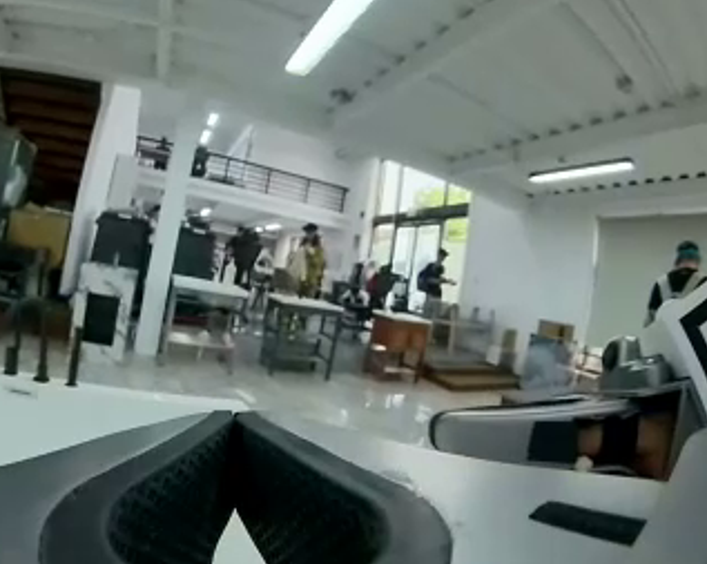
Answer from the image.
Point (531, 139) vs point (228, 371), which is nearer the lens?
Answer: Point (228, 371)
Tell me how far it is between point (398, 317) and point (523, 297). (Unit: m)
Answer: Approximately 2.56 meters
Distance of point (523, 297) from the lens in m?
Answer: Approximately 5.46 meters
